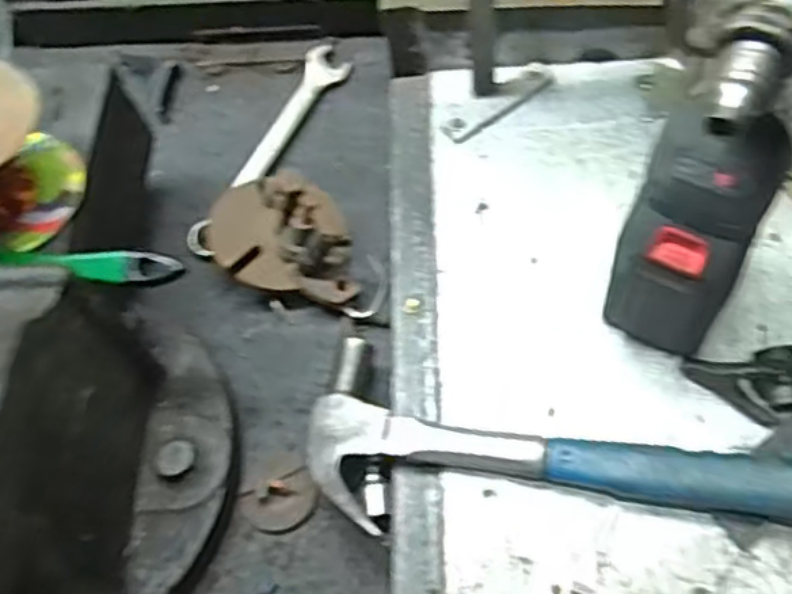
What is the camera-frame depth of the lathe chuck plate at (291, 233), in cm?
63.0
